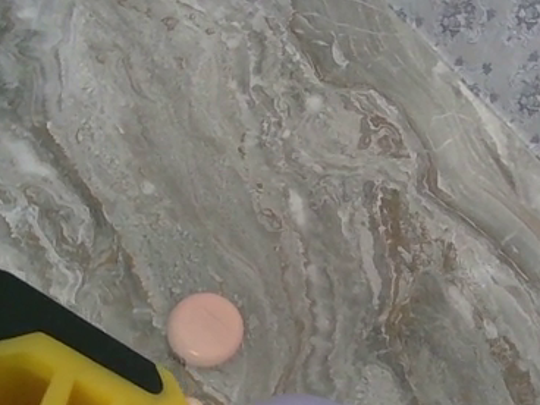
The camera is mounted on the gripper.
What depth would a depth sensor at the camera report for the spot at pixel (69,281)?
39.0 cm.
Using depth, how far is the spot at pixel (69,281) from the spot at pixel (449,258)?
29.6 cm.
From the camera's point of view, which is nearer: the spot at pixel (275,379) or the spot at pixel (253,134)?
The spot at pixel (275,379).
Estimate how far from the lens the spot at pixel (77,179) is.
42.8 cm.
